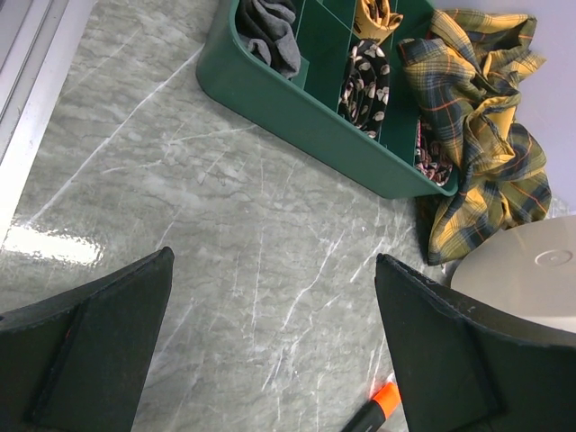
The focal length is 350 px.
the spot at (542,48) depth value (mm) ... 476
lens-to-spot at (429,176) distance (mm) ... 414
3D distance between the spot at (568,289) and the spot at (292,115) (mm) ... 331
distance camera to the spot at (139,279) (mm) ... 116
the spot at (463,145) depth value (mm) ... 394
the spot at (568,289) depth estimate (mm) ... 358
